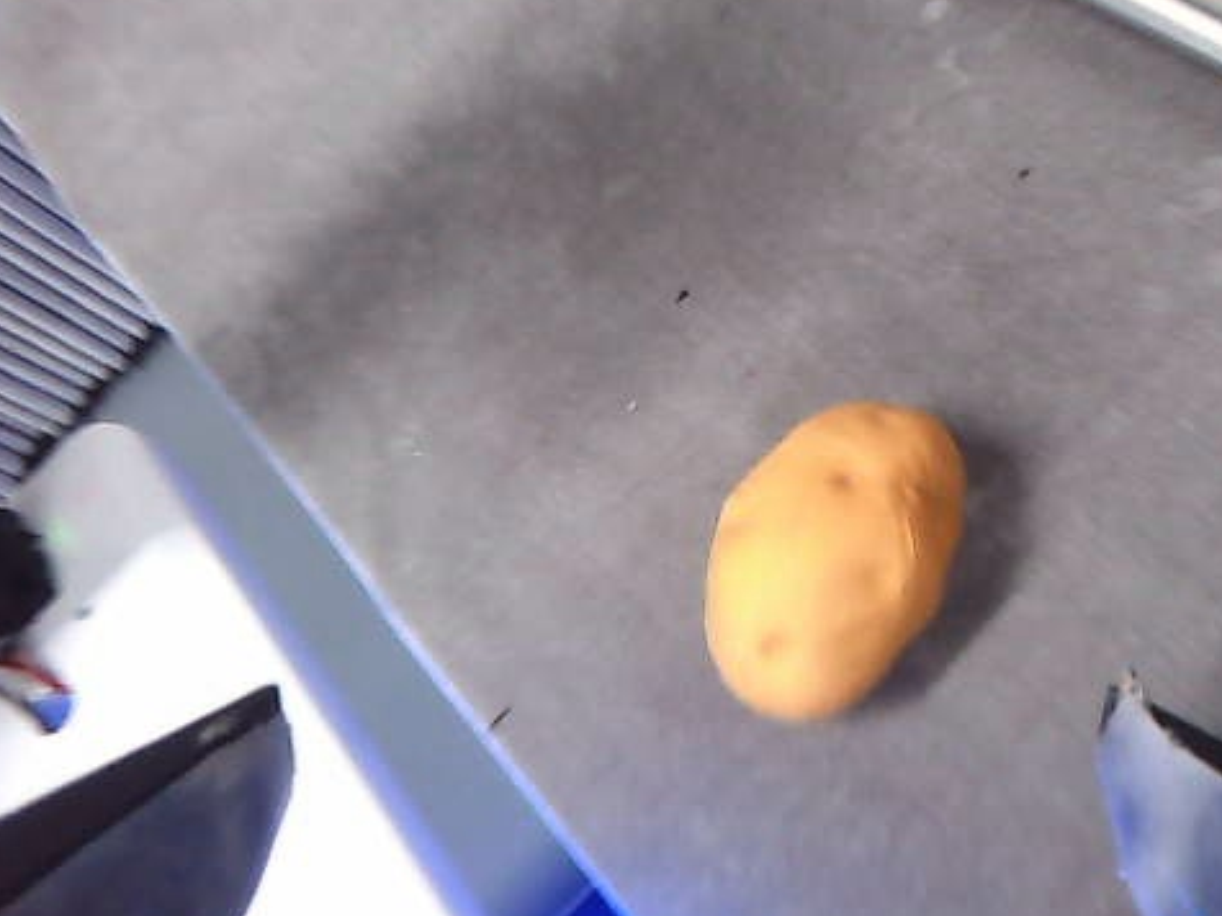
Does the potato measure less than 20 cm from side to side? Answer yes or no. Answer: Yes
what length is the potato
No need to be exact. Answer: Approximately 9 cm
